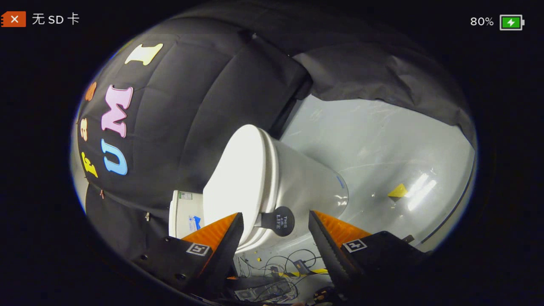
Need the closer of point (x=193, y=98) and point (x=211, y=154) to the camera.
Point (x=193, y=98).

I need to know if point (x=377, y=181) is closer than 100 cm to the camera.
Yes.

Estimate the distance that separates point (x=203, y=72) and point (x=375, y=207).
116.2 cm.

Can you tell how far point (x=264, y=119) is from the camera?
93.3 cm.

